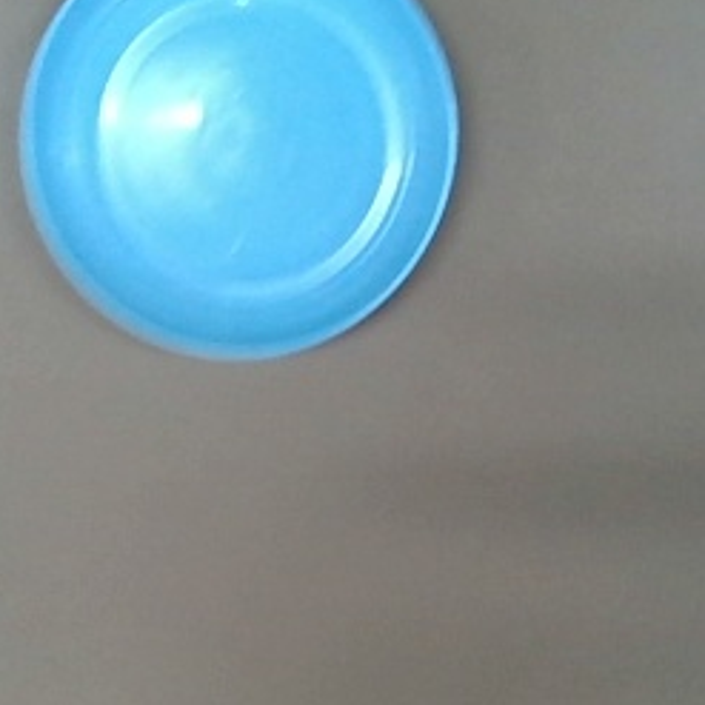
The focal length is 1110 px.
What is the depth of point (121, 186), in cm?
52.8
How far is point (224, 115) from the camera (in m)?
0.52
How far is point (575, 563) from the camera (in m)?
0.57
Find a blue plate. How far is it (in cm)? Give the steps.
Pixel: (238, 121)
Opposite edges: (24, 135), (455, 135)
Apparent span = 455 − 24 = 431 px
Actual span ≈ 19.8 cm
Distance = focal length × actual span / apparent span = 1110 × 19.8 / 431 = 51.0 cm
